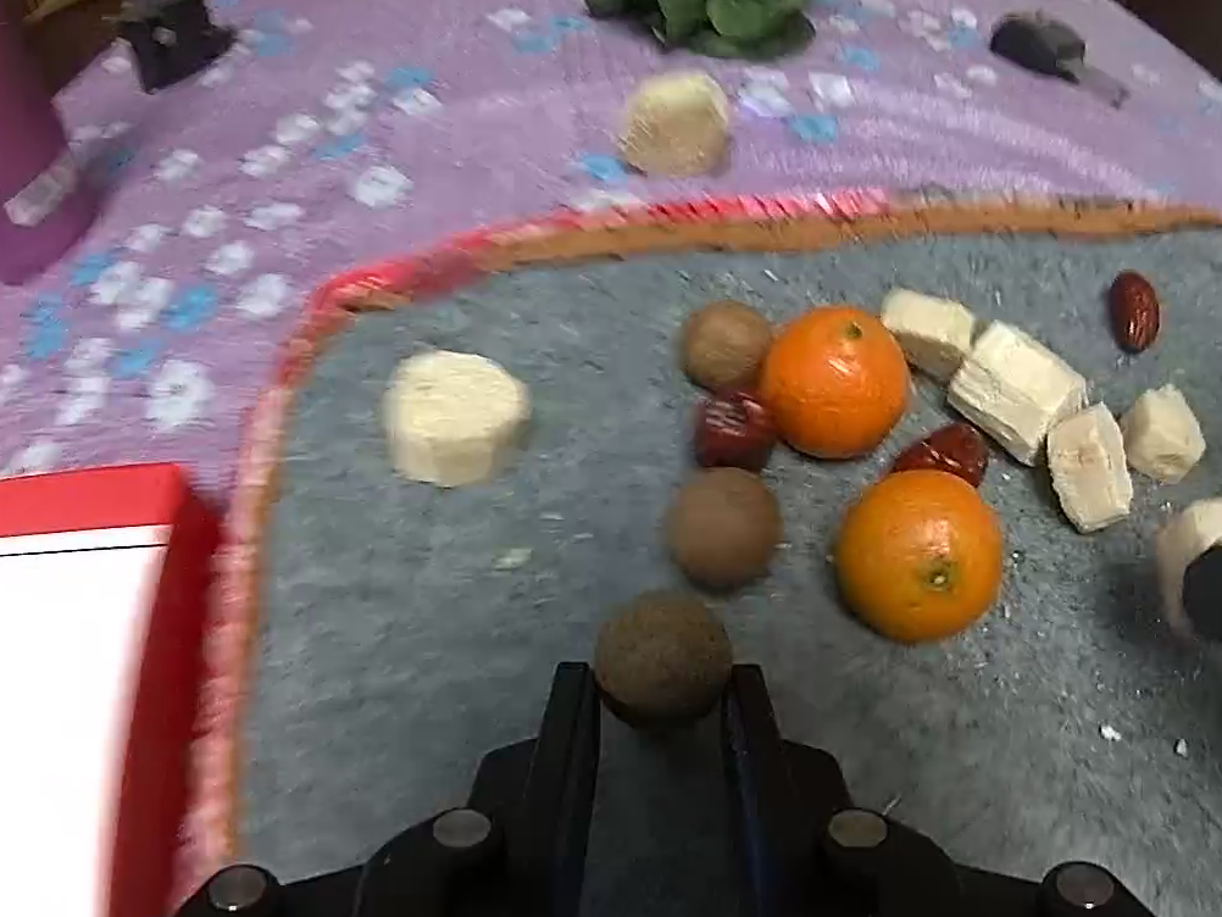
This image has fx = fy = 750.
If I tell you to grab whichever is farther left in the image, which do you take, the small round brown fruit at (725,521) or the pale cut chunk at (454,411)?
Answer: the pale cut chunk
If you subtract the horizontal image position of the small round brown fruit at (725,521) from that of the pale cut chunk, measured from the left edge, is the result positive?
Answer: no
